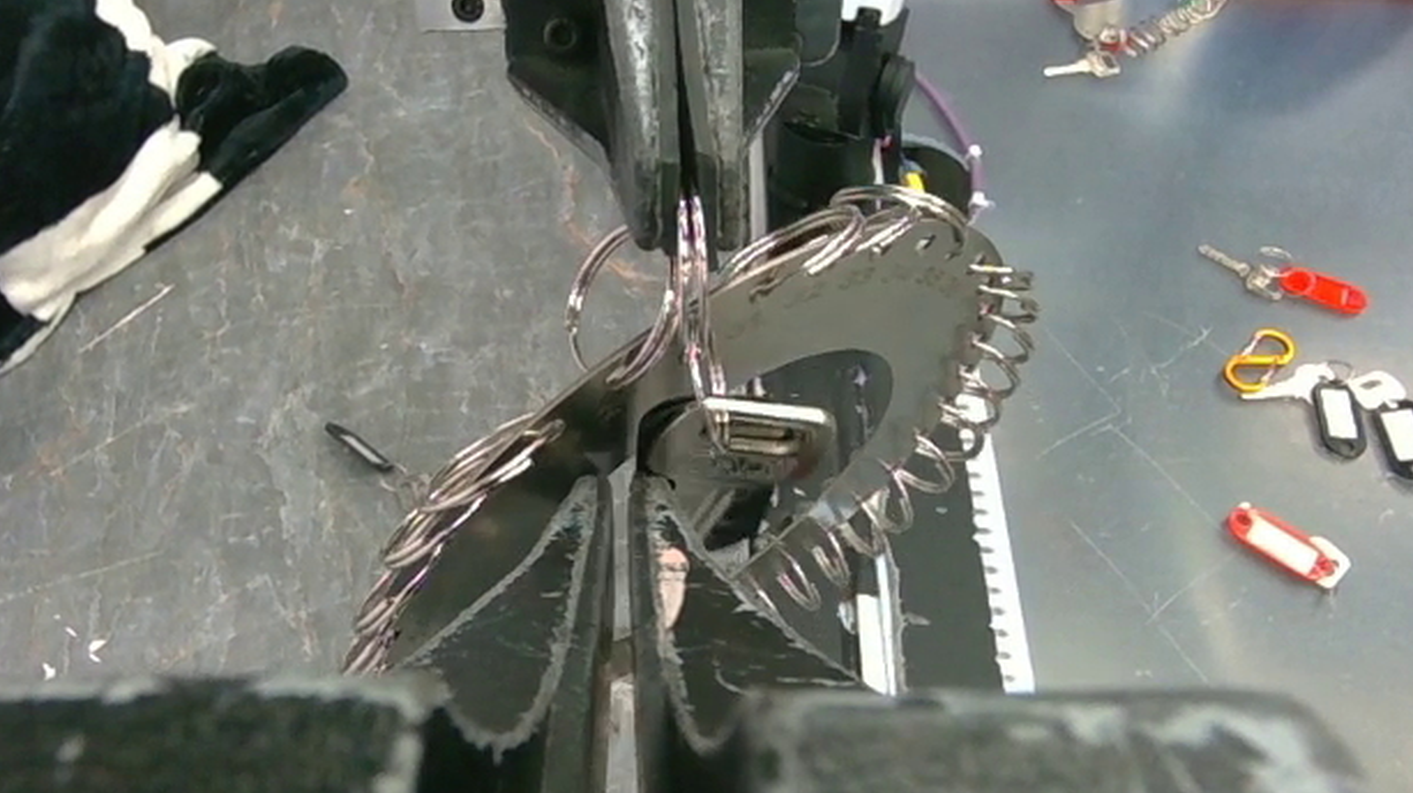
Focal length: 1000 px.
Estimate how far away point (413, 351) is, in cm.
60.0
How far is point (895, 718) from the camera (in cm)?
3.3
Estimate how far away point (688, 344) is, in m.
0.134
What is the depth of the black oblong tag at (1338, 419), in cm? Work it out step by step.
Real span ≈ 4.3 cm
Opposite edges: (1332, 382), (1344, 457)
Span in pixels = √((1344 - 1332)² + (457 - 382)²) = 76 px
Depth = focal length × real span / span in pixels = 1000 × 4.3 / 76 = 56.6 cm
